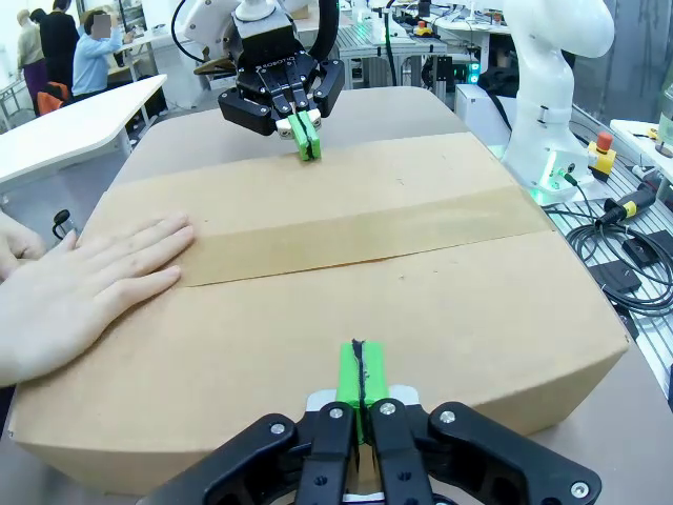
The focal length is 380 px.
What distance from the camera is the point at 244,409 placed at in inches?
6.12

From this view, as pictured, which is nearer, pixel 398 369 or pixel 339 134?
pixel 398 369

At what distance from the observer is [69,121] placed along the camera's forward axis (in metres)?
0.956

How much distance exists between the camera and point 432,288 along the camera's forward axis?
19.8 cm

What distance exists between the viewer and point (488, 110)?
1.782 meters

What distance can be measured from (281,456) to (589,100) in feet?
12.509

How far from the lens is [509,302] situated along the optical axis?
18.6cm

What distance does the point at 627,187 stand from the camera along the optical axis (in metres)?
0.682

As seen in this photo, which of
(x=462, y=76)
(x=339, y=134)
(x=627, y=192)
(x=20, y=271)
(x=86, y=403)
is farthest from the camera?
(x=462, y=76)

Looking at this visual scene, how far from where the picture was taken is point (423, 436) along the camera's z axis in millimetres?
98

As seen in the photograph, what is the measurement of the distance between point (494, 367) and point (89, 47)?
3225 millimetres

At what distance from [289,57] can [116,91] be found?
3.824 feet

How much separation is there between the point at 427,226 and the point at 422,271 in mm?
40

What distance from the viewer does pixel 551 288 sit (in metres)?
0.189

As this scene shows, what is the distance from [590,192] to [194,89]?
3731 mm

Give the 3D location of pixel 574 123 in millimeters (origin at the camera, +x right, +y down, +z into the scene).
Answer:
(2053, -1135, 2647)

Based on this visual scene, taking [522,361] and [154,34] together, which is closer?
[522,361]

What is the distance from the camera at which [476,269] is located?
0.205 meters

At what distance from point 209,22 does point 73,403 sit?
14.08 inches

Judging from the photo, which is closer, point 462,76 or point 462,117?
point 462,117

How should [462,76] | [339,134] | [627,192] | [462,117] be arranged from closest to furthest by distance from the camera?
[339,134], [627,192], [462,117], [462,76]

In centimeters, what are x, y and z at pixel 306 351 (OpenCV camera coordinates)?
(-1.3, 4.5, 17.6)

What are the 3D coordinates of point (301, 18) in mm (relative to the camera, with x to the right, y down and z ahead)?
(-188, -1379, 1898)
